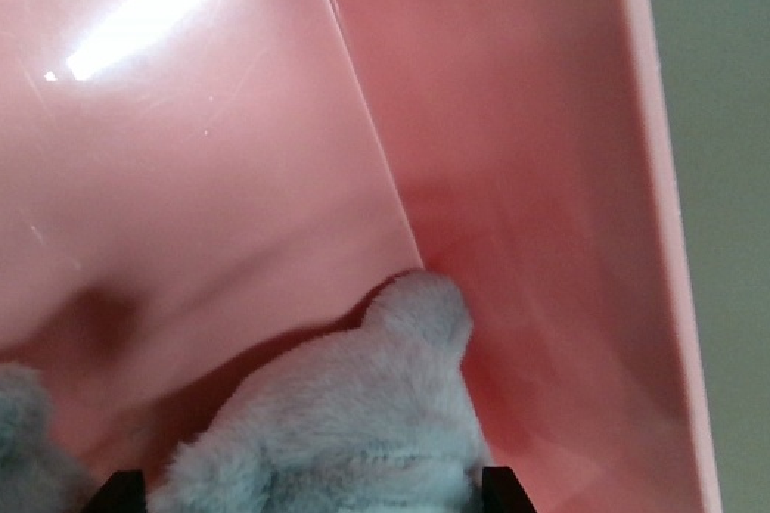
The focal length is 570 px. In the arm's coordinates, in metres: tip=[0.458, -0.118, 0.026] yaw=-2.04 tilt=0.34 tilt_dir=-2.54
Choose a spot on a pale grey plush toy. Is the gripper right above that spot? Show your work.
Pale grey plush toy: pixel (326, 493)
Where the gripper would land: (313, 478)
Error right in the picture ≈ -0.005 m (measured in the arm's xy plane; from this camera angle, the point appears right of the landing spot)
Error up in the picture ≈ 0.018 m (measured in the arm's xy plane; from this camera angle, the point appears below the landing spot)
Picture right, in the arm's axes = (cos(yaw), sin(yaw)) = (cos(-2.04), sin(-2.04)) = (-0.452, -0.892)
Picture up, in the arm's axes = (-sin(yaw), cos(yaw)) = (0.892, -0.452)
Move = error right × picture right + error up × picture up = -0.005 × (-0.452, -0.892) + 0.018 × (0.892, -0.452) = (0.018, -0.004) m
New position = tip + move = (0.458, -0.118) + (0.018, -0.004) = (0.476, -0.122) m
Distance to move = √(0.018² + (-0.004)²) = 0.018 m
Lined up (within 0.02 m)? 0.018 < 0.02, so yes
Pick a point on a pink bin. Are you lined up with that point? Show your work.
Pink bin: pixel (130, 205)
Where the gripper would land: (313, 478)
Error right in the picture ≈ -0.042 m
Error up in the picture ≈ 0.077 m
Picture right, in the arm's axes = (cos(yaw), sin(yaw)) = (cos(-2.04), sin(-2.04)) = (-0.452, -0.892)
Picture up, in the arm's axes = (-sin(yaw), cos(yaw)) = (0.892, -0.452)
Move = error right × picture right + error up × picture up = -0.042 × (-0.452, -0.892) + 0.077 × (0.892, -0.452) = (0.088, 0.003) m
New position = tip + move = (0.458, -0.118) + (0.088, 0.003) = (0.546, -0.115) m
Distance to move = √(0.088² + 0.003²) = 0.088 m
Lined up (within 0.02 m)? 0.088 ≥ 0.02, so no
